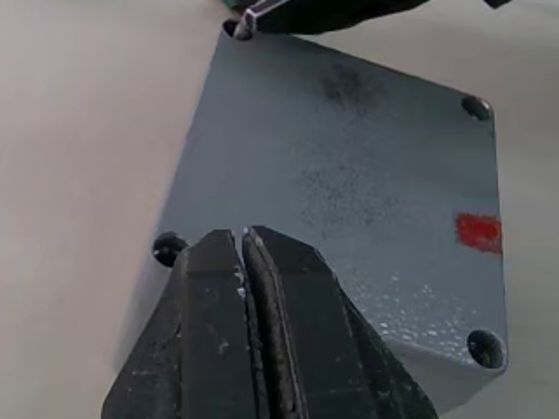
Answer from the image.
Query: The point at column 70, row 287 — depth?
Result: 17.3 cm
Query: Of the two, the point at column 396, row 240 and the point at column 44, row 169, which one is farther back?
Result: the point at column 44, row 169
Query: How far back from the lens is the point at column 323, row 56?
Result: 16.3 cm
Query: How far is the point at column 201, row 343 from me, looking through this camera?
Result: 6.8 cm
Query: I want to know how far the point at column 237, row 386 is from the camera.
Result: 6.3 cm
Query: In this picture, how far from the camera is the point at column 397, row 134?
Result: 15.9 cm
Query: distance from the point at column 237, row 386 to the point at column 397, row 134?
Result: 10.5 cm
